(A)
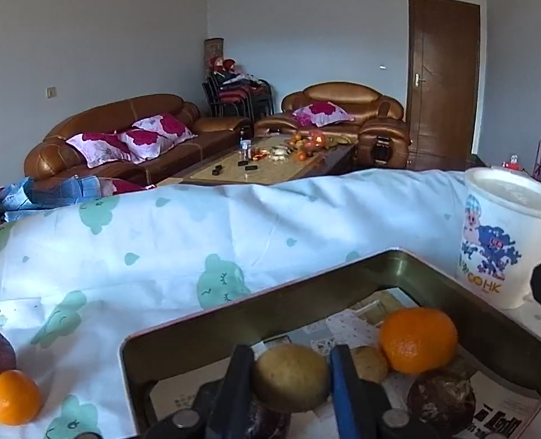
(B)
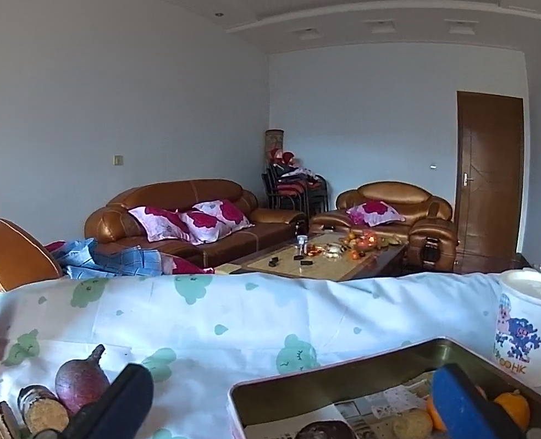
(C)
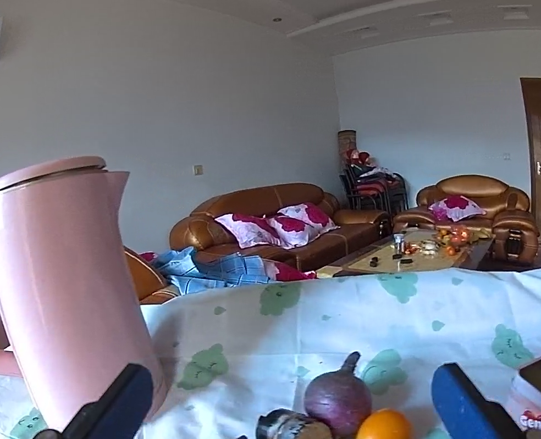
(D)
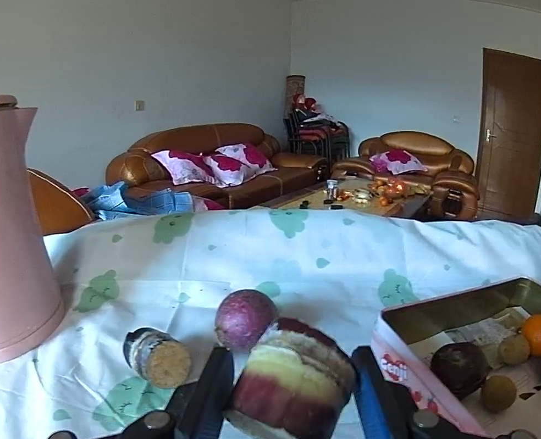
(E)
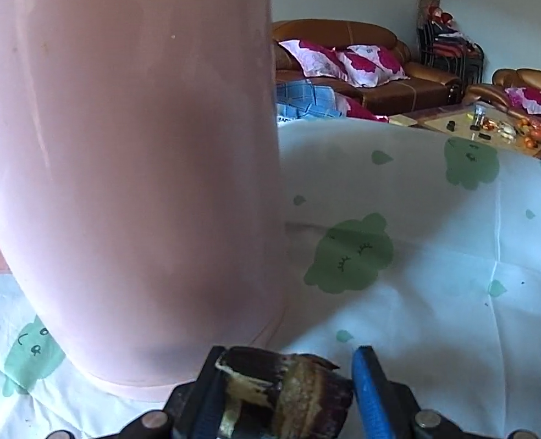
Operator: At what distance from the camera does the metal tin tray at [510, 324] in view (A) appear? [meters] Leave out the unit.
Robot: 0.150
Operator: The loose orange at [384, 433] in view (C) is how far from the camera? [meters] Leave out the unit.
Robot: 0.173
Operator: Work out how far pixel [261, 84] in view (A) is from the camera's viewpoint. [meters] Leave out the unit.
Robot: 4.014
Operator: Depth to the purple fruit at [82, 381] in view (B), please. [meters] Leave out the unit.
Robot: 0.207
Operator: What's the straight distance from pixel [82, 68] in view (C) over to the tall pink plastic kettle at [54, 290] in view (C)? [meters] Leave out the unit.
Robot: 2.642
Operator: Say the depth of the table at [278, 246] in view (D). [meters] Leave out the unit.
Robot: 0.362
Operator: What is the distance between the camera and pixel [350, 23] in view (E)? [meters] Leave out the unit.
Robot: 2.648
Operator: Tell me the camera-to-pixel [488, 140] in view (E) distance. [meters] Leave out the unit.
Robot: 1.329
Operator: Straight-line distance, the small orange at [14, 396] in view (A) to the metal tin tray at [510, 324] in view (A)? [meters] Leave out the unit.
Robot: 0.304
